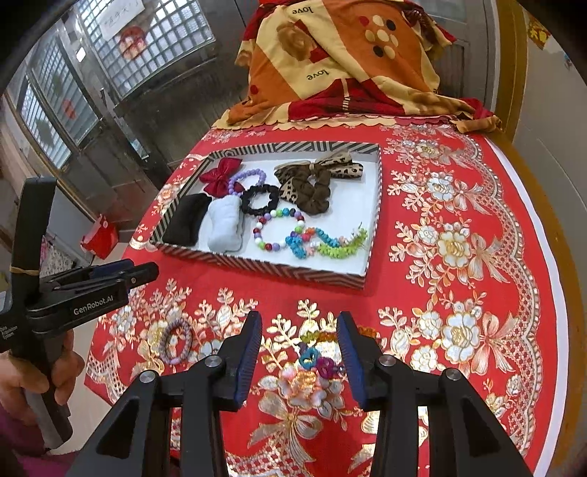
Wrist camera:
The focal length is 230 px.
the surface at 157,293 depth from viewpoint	29.7 centimeters.
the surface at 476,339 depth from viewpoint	16.8 centimeters.
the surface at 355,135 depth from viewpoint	38.6 centimeters.
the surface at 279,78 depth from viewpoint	45.9 centimeters.
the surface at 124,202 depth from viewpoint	140.5 centimeters.
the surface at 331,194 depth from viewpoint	30.9 centimeters.
